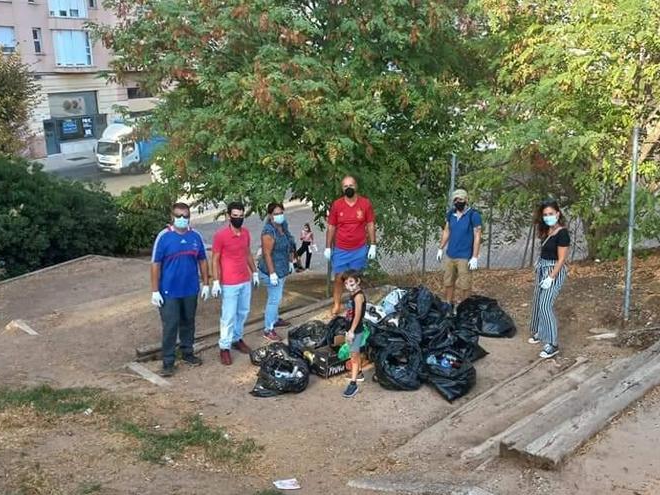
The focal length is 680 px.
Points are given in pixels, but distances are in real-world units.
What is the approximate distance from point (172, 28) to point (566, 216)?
5.94 m

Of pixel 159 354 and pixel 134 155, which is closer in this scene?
pixel 159 354

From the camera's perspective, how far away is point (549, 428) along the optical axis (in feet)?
15.3

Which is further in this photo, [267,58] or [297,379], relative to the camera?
[267,58]

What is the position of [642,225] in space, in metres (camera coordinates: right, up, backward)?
(3.81, 0.27, -8.12)

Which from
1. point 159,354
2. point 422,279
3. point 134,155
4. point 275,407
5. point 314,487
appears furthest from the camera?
point 134,155

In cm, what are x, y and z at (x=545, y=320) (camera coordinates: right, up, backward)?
(216, -73, -671)

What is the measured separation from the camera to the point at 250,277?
7.13m

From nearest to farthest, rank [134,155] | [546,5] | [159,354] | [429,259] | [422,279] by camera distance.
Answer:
[159,354]
[546,5]
[422,279]
[429,259]
[134,155]

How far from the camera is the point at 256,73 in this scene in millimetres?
7979

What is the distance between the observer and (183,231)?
6.80 metres

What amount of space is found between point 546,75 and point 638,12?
147 cm

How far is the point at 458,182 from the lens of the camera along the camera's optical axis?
32.1 feet

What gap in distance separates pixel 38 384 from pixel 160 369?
45.2 inches

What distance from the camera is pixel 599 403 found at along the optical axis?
4907mm

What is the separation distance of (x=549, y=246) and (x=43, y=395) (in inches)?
193

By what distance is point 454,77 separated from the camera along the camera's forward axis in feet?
33.3

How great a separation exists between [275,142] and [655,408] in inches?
210

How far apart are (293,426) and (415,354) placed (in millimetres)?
1369

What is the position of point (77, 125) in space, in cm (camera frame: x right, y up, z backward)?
(-1451, 702, -3997)

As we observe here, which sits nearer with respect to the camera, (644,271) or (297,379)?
(297,379)

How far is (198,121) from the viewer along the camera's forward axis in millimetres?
8285

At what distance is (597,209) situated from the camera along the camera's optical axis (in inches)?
348
